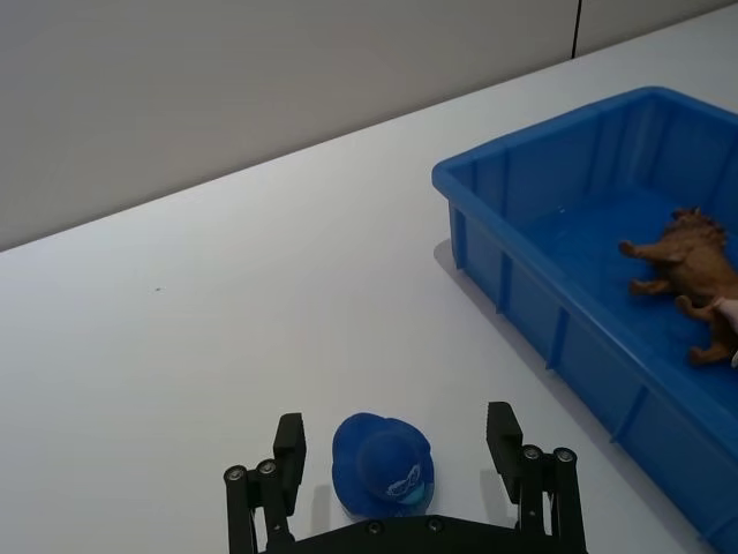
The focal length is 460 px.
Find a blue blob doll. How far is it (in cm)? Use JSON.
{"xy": [383, 465], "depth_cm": 17.4}
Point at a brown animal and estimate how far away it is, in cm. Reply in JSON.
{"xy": [691, 257], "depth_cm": 24.2}
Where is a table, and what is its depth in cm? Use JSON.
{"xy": [174, 347], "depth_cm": 28.8}
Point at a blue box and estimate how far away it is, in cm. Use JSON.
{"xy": [507, 186], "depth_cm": 29.3}
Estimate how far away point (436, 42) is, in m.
0.46
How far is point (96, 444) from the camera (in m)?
0.25
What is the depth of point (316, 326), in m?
0.29
